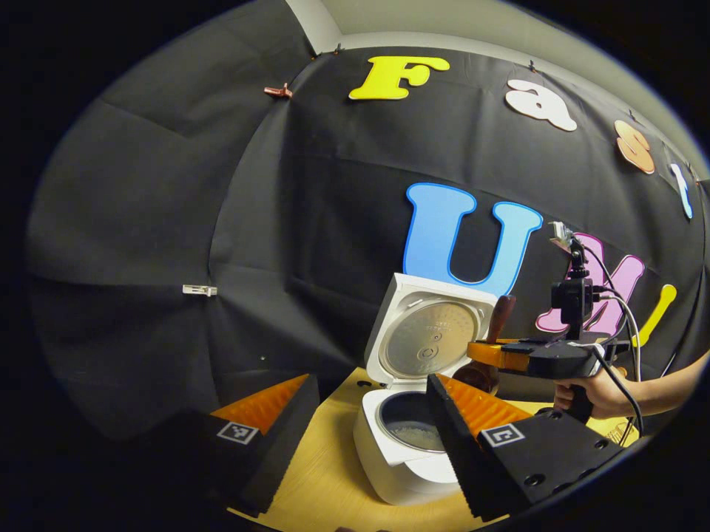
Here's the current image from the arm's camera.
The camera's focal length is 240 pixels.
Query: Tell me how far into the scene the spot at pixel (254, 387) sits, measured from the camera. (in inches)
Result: 25.8 in
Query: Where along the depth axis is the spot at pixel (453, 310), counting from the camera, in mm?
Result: 390 mm
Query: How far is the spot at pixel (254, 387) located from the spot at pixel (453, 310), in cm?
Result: 69.9 cm
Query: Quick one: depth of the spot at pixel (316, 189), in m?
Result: 0.611 m
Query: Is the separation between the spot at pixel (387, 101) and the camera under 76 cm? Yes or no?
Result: yes
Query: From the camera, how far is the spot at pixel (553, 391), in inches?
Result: 19.8 in
